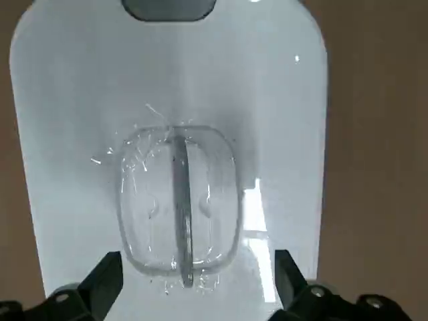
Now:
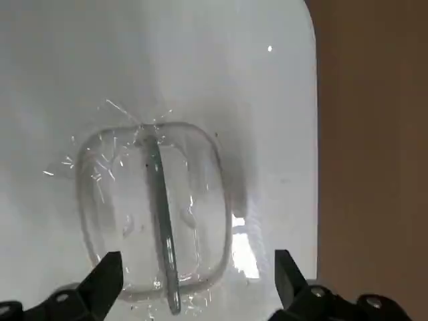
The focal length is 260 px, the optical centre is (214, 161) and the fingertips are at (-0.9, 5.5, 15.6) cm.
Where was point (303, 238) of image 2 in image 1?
[304, 236]
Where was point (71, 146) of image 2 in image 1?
[114, 140]
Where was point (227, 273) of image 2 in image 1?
[235, 261]
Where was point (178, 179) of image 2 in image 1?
[199, 173]
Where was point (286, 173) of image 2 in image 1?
[291, 176]
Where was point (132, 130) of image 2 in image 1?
[164, 130]
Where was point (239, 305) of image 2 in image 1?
[244, 291]
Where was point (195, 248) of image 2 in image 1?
[209, 235]
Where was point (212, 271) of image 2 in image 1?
[222, 258]
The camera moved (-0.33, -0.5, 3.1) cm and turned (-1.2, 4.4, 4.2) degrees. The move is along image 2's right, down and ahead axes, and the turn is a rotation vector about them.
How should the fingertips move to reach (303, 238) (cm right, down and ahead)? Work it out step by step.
Same point in image 1: (304, 236)
Lens distortion: small
Corrected for the turn = (304, 236) rotated by (1.2, -4.4, -4.2) degrees = (287, 223)
Disparity in x = 287 - 303 = -16 px
Pixels from centre = 287 - 214 = 73 px
Depth = (focal length * move right - pixels from centre * move ahead) / disparity = (260 * (-0.33) - 73 * 3.1) / (-16) = (-85.8 - 226.3) / (-16) = -312.1 / (-16) = 19.5 cm
Right of the camera = (x - centre x) * depth / focal length = (303 - 214) * 19.5 / 260 = 6.7 cm
Down from the camera = (y - centre y) * depth / focal length = (238 - 161) * 19.5 / 260 = 5.8 cm
Offset = (right, down, depth) - fingertips = (6.7, 5.8, 19.5) - (-0.9, 5.5, 15.6) = (7.6, 0.3, 3.9) cm
Between the fingers? no
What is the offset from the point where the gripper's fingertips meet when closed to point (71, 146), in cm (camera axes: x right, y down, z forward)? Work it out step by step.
Same point in image 1: (114, 140)
Lens distortion: small
Corrected for the turn = (114, 140) rotated by (1.2, -4.4, -4.2) degrees = (89, 142)
Disparity in x = 89 - 71 = 18 px
Pixels from centre = 89 - 214 = -125 px
Depth = (focal length * move right - pixels from centre * move ahead) / disparity = (260 * (-0.33) - (-125) * 3.1) / 18 = (-85.8 - (-387.5)) / 18 = 301.7 / 18 = 16.8 cm
Right of the camera ~ -9.4 cm
Down from the camera ~ -1.0 cm
Offset = (right, down, depth) - fingertips = (-9.4, -1.0, 16.8) - (-0.9, 5.5, 15.6) = (-8.5, -6.5, 1.2) cm
Between the fingers? no
